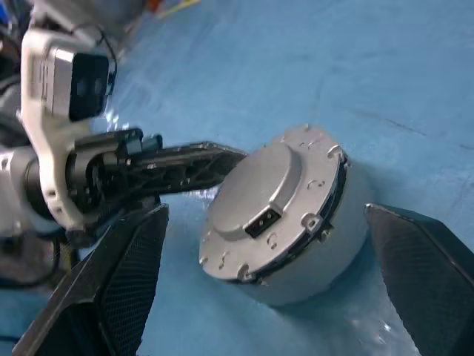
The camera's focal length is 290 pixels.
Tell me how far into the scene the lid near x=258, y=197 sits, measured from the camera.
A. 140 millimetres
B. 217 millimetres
A. 140 millimetres
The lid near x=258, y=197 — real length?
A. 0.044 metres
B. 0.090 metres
B. 0.090 metres
